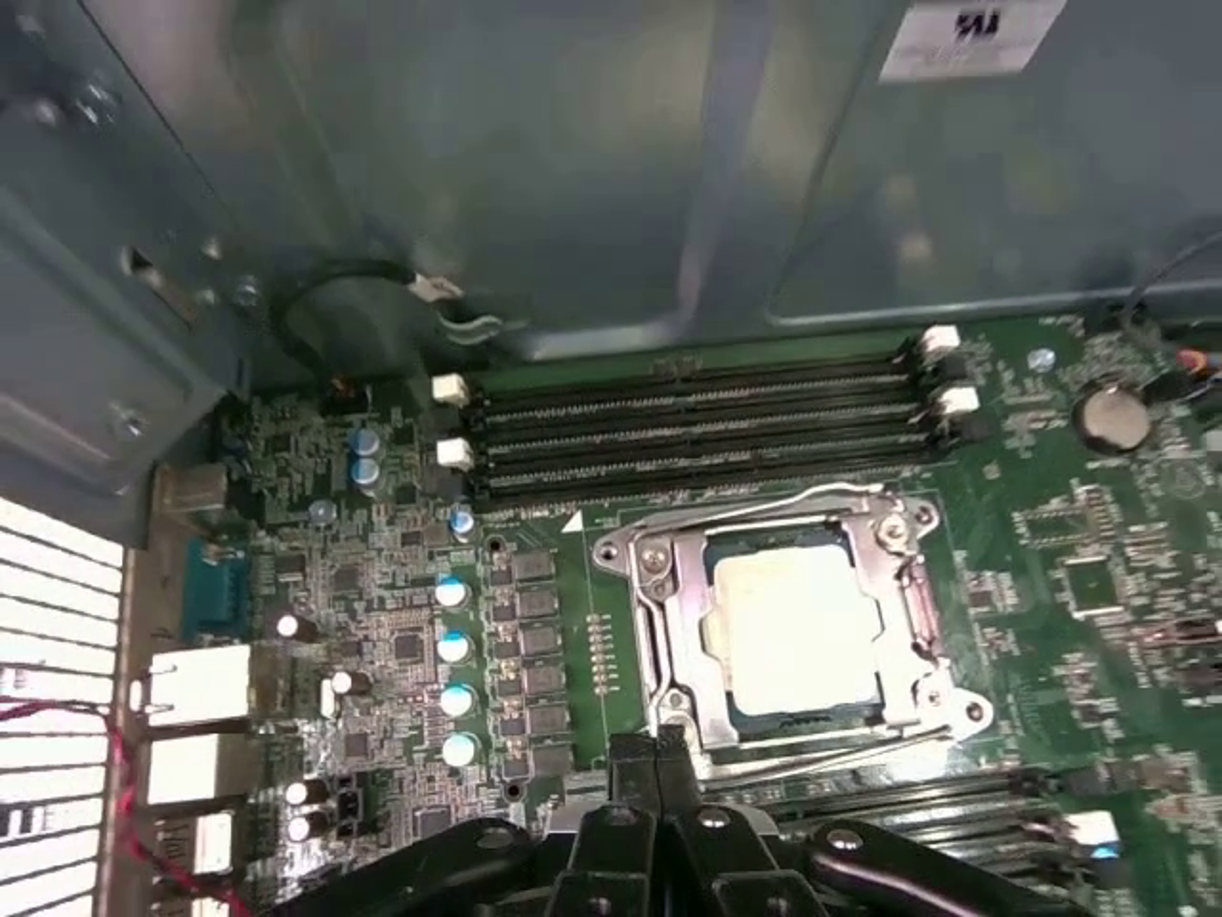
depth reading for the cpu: 20.5 cm
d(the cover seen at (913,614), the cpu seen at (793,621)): 3.5 cm
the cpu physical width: 4.8 cm
